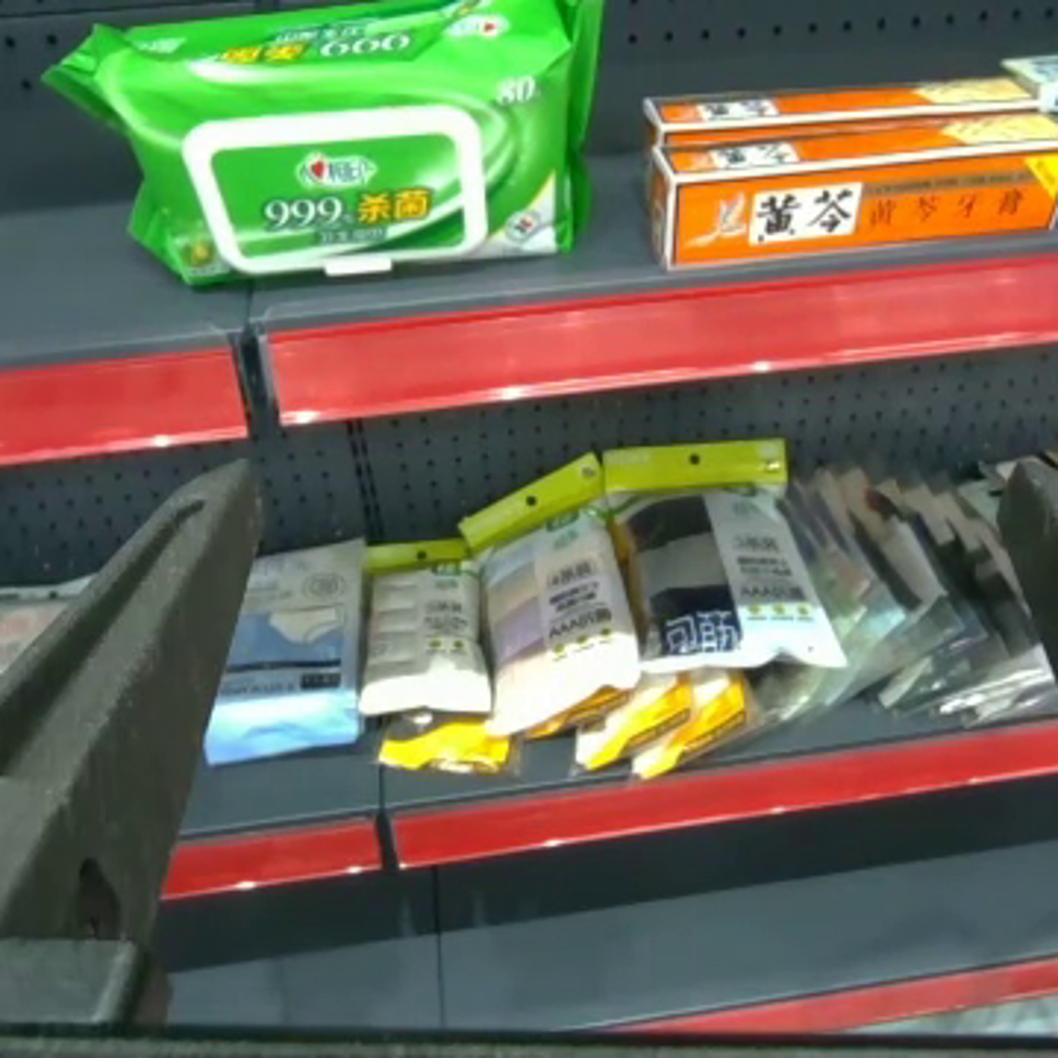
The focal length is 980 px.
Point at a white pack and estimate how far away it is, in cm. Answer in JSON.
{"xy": [427, 674], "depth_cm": 73.8}
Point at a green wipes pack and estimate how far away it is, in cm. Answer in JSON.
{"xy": [357, 133], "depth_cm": 37.8}
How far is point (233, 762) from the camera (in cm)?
73.6
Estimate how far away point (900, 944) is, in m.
1.001
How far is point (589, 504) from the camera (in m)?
0.811
